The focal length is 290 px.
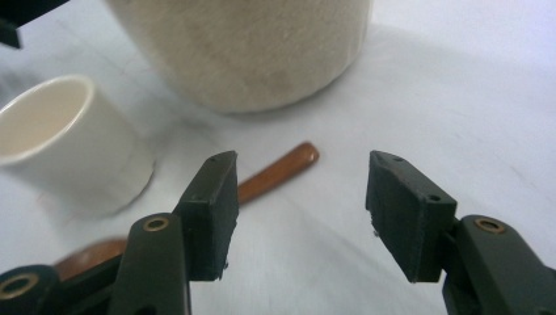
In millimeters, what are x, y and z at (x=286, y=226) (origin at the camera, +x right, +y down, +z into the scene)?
(5, 39, 159)

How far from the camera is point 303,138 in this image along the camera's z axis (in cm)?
19.1

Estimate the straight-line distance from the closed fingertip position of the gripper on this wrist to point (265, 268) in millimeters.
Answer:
64

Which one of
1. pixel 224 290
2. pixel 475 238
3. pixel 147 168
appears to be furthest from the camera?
pixel 147 168

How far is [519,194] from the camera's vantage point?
0.465 ft

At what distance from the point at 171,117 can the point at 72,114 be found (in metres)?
0.068

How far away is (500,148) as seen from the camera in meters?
0.158

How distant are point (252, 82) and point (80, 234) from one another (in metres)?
0.149

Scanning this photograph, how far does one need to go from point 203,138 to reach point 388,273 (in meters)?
0.149

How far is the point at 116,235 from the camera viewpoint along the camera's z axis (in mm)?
179

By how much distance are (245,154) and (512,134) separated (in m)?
0.159

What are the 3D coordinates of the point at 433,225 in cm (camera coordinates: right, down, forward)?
(3.8, 1.7, 7.0)

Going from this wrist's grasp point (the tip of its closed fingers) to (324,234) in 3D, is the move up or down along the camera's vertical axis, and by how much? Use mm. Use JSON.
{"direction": "down", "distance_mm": 34}

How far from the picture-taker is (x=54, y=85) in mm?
170

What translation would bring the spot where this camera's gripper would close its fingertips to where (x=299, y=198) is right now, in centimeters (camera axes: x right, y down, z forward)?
(0.4, 1.8, 5.4)

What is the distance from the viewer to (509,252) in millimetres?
58

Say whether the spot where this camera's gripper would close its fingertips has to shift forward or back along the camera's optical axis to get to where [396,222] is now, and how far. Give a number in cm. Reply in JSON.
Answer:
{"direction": "back", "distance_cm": 3.0}

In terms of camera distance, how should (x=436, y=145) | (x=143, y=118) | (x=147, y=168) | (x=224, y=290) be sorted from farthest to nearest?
(x=143, y=118) > (x=147, y=168) > (x=436, y=145) > (x=224, y=290)

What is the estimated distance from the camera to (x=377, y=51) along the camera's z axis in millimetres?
226

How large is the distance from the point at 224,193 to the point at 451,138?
0.480ft

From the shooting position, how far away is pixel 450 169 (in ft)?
0.513

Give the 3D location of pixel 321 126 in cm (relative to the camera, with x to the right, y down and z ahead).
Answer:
(3.0, -2.1, 19.4)

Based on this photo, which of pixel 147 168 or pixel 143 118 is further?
pixel 143 118

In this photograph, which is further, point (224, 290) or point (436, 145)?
point (436, 145)

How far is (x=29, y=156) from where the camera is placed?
0.439ft

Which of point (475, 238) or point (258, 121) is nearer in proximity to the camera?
point (475, 238)

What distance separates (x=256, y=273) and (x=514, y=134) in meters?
0.163
